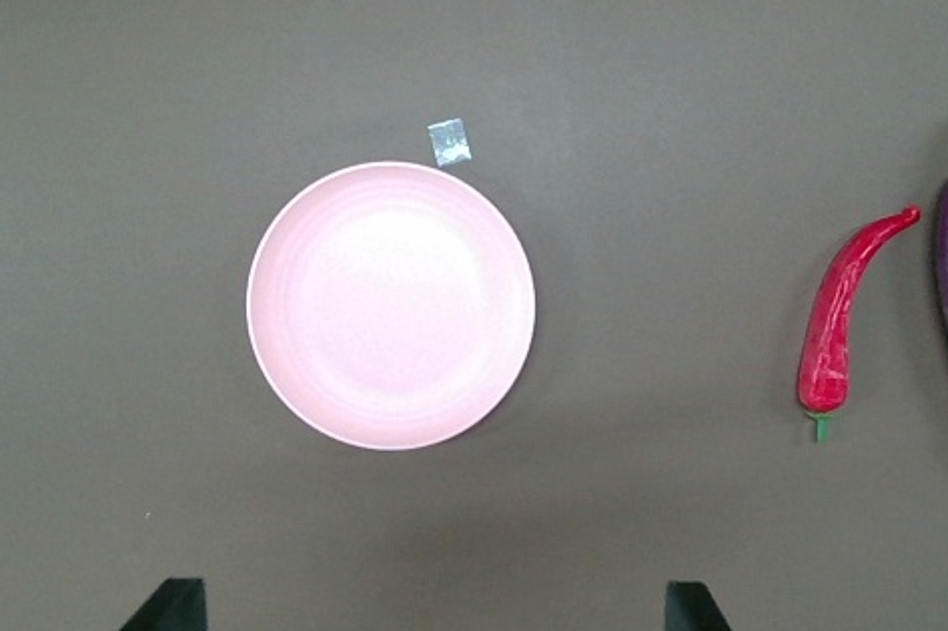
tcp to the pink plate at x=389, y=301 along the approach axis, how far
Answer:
Looks like 390 millimetres.
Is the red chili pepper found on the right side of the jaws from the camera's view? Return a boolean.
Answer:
True
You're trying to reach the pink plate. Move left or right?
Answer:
I'd say left.
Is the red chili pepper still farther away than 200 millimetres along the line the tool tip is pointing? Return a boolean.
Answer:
True
